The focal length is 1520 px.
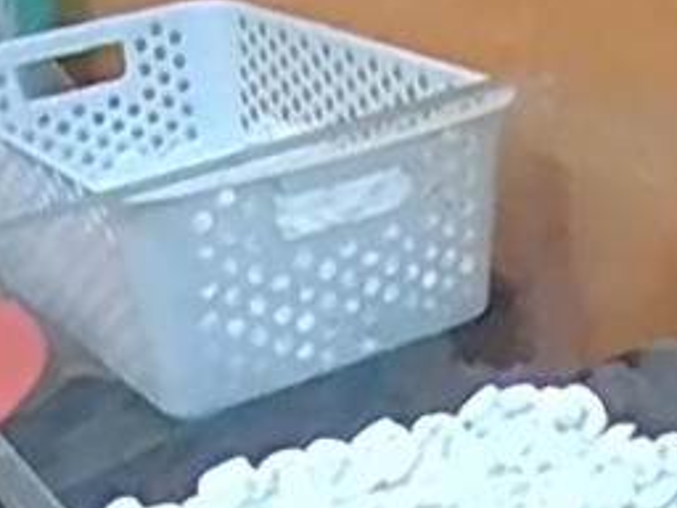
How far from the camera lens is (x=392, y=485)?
0.549 meters

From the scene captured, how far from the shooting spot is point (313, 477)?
551 millimetres

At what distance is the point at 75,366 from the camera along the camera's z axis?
2.319ft

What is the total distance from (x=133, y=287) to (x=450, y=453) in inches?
6.63

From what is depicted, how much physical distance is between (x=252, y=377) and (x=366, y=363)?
2.53 inches

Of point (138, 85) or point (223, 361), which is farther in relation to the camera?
point (138, 85)

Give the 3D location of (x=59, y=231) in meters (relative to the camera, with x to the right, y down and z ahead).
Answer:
(-0.131, -0.011, 0.710)

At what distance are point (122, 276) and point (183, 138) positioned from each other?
294mm

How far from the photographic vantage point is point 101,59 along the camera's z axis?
0.902m

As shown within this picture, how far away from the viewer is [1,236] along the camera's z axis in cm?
78.0

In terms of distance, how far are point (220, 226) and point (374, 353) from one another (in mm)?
110

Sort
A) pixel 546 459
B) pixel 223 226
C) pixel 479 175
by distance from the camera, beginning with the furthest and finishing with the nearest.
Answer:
pixel 479 175 → pixel 223 226 → pixel 546 459

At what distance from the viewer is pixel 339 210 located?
65.4 cm

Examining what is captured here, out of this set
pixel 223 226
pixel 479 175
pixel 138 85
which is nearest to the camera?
pixel 223 226

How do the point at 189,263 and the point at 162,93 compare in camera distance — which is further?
the point at 162,93

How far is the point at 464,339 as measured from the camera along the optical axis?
28.37 inches

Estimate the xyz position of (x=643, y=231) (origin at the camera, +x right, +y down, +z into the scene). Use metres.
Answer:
(0.158, -0.012, 0.789)

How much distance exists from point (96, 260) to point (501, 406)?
19.4 cm

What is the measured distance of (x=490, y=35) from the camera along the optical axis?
76.8cm

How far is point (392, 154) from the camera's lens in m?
0.662

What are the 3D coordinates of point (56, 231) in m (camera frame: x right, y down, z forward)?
(-0.132, -0.011, 0.711)

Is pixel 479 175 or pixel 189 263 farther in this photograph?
pixel 479 175

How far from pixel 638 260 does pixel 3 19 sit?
0.400 meters
